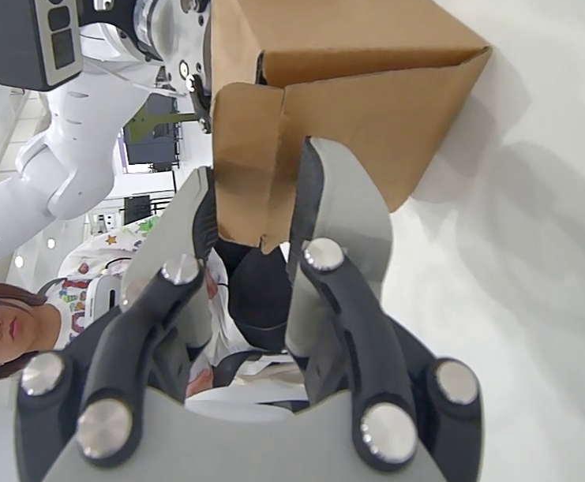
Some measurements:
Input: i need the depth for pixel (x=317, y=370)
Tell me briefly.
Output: Seen from the camera, pixel (x=317, y=370) lies at a depth of 8.9 cm.
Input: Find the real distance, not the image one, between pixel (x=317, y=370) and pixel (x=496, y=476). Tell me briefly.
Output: Taking depth into account, pixel (x=317, y=370) and pixel (x=496, y=476) are 13.1 cm apart.
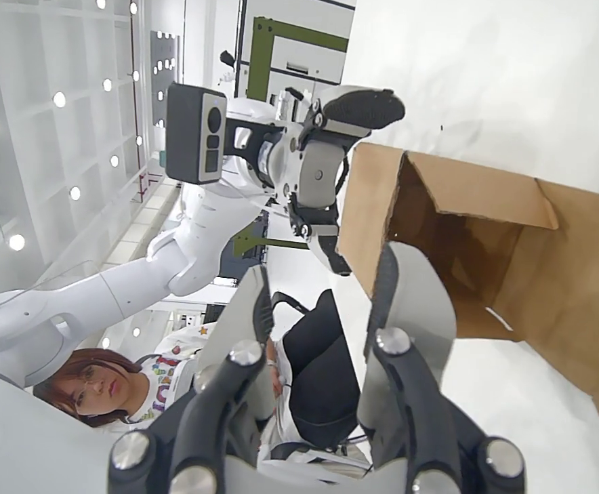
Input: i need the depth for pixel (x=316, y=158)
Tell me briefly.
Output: Seen from the camera, pixel (x=316, y=158) lies at a depth of 26.4 cm.
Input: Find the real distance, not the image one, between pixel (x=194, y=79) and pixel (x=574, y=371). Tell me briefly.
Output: Taking depth into account, pixel (x=194, y=79) and pixel (x=574, y=371) are 650.6 cm apart.
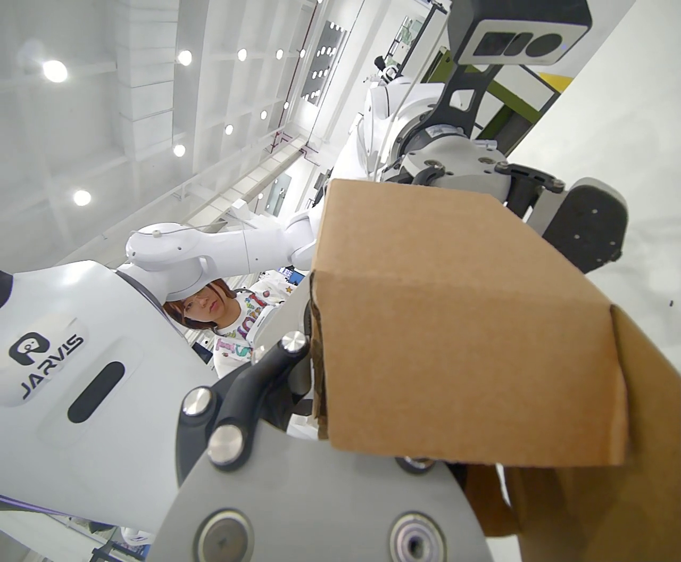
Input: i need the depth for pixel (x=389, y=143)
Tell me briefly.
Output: Seen from the camera, pixel (x=389, y=143) lies at a depth of 23.9 cm.
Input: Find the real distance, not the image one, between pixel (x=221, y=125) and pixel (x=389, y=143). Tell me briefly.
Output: Taking depth into account, pixel (x=221, y=125) and pixel (x=389, y=143) are 573.9 cm apart.
